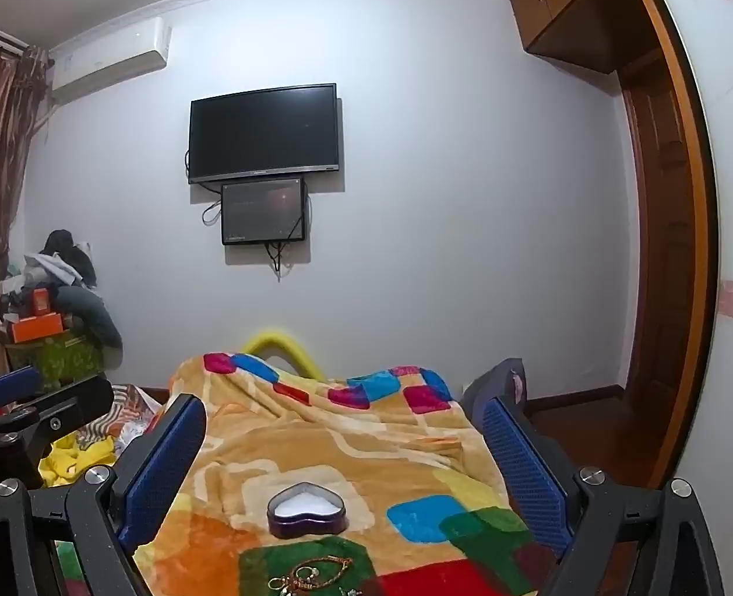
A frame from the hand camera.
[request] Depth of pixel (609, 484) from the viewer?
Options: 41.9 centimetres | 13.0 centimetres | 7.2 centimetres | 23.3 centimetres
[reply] 7.2 centimetres
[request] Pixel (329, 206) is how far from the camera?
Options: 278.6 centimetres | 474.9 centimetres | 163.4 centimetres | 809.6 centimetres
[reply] 163.4 centimetres
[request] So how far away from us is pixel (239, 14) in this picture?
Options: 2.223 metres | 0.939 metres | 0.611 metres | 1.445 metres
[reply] 1.445 metres
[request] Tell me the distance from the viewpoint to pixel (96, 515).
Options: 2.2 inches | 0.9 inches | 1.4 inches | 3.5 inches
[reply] 2.2 inches
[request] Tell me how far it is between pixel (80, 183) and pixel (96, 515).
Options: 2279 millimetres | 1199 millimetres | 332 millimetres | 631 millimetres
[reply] 2279 millimetres
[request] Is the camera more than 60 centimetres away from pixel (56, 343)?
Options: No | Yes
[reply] Yes
